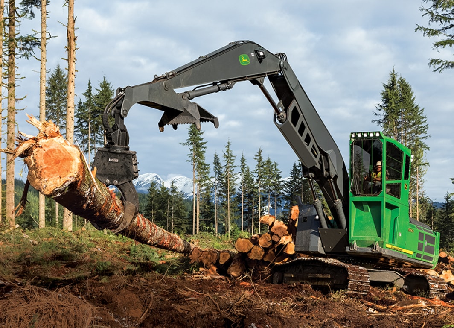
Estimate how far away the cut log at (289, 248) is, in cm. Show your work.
Edges: (289, 242), (289, 255)
Real span ≈ 34.5 cm
Apparent span = 255 − 242 = 13 px
Focal length ≈ 410 px
Distance = focal length × real span / apparent span = 410 × 34.5 / 13 = 1088.1 cm
